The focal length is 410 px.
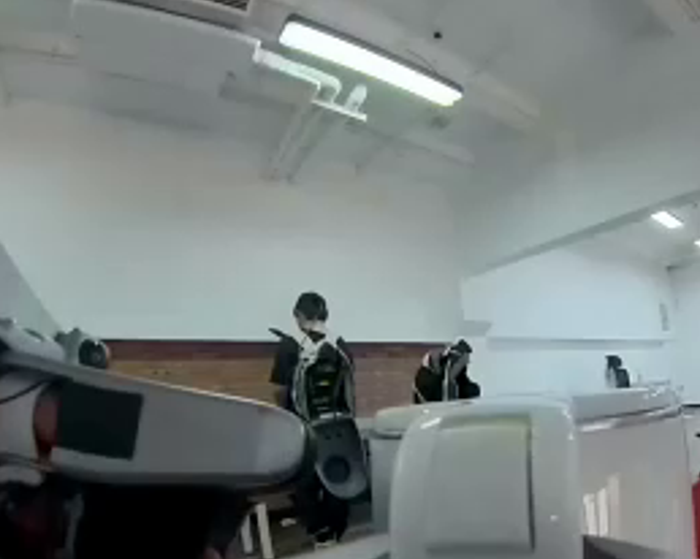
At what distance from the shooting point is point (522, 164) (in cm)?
323.5

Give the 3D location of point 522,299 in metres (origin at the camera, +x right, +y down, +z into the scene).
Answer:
(1.807, 0.191, 4.077)

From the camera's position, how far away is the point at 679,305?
14.381 feet

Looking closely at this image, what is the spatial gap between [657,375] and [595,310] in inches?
50.14

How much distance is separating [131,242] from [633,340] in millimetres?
5427

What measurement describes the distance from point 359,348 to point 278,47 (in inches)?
87.45

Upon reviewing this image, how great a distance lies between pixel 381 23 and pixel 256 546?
3.309 m

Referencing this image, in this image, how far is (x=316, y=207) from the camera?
354.6cm

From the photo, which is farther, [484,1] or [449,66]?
[449,66]

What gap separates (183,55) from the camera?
83.98 inches

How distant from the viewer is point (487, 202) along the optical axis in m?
3.606

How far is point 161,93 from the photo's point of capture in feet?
9.663

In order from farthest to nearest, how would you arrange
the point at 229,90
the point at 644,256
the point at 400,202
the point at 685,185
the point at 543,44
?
the point at 644,256 > the point at 400,202 > the point at 229,90 > the point at 543,44 > the point at 685,185

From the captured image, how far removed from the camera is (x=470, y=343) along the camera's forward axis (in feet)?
12.492

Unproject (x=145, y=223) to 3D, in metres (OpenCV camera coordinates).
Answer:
(-1.474, -0.409, 3.043)

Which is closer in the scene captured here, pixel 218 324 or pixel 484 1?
pixel 484 1

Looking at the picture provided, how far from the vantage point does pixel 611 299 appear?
4.503m
